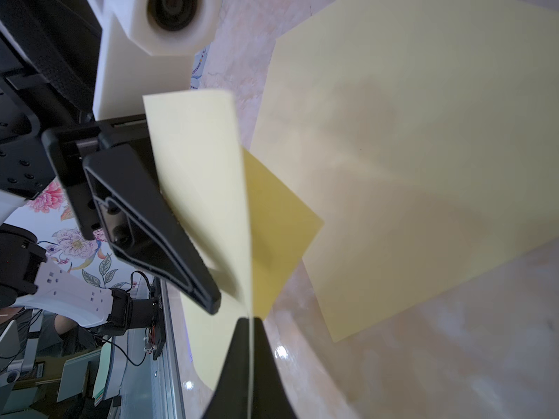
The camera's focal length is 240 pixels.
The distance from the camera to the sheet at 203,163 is 74 millimetres.
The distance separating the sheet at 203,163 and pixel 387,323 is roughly 148 millimetres.
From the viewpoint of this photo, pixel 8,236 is 289 millimetres away.
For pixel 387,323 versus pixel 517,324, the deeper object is pixel 387,323.
